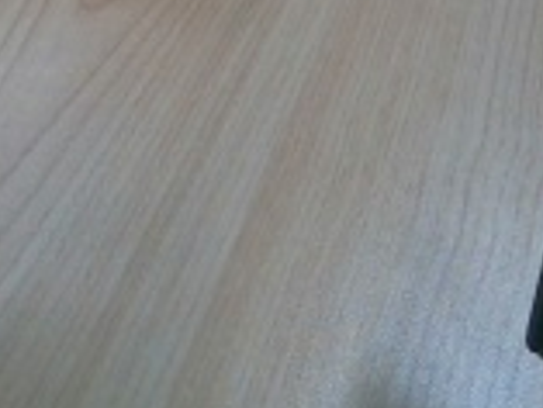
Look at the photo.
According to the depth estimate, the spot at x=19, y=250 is 12.2 centimeters from the camera.
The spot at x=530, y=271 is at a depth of 13.6 centimeters.
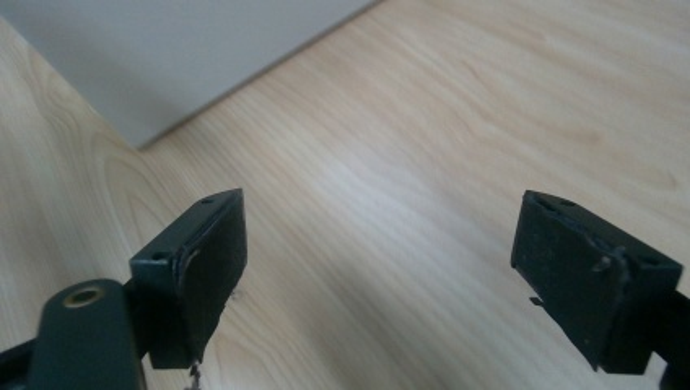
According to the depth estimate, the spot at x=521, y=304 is 16.0 centimeters from the camera.
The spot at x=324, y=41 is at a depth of 27.3 centimeters.
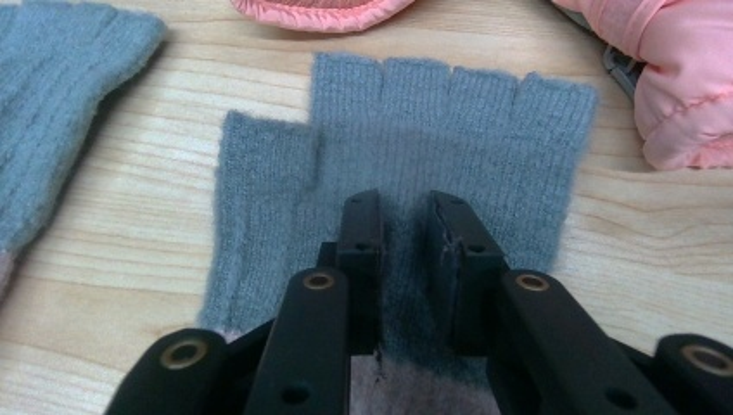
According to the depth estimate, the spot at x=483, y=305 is 7.2 centimeters from the camera.
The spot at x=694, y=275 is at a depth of 10.9 centimeters.
